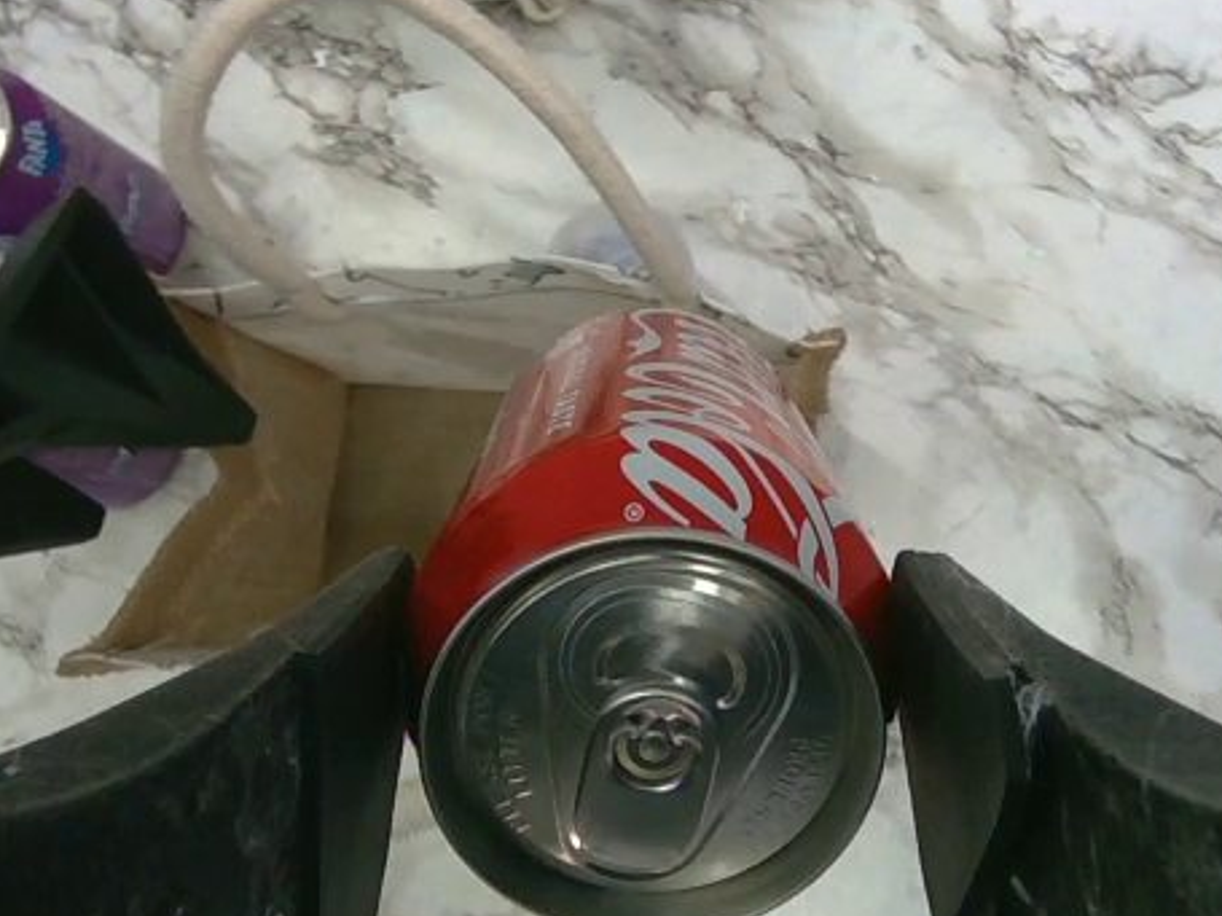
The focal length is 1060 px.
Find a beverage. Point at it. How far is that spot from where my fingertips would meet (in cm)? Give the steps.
Where the fingertips would meet: pixel (660, 570), depth: about 14.9 cm
Beverage: pixel (653, 589), depth: about 11.8 cm
Forward = object depth - fingertip depth = 11.8 - 14.9 = -3.1 cm
Right of the fingertips: about 0.1 cm
Down from the fingertips: about -0.2 cm
Total distance = sqrt(forward^2 + right^2 + down^2) = sqrt((-3.1)^2 + 0.1^2 + (-0.2)^2) = 3.1 cm
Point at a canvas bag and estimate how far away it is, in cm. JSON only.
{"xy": [371, 393], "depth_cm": 46.4}
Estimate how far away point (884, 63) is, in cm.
47.6
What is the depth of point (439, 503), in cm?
45.9
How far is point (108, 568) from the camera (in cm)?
46.4
